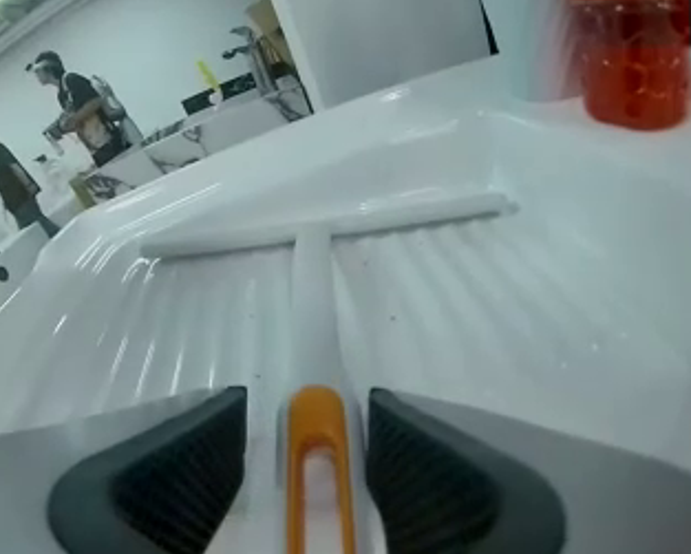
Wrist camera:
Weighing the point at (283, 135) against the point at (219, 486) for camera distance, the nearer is the point at (219, 486).
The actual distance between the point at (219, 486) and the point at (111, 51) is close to 422.0 cm.
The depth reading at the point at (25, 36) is 207.2 cm.
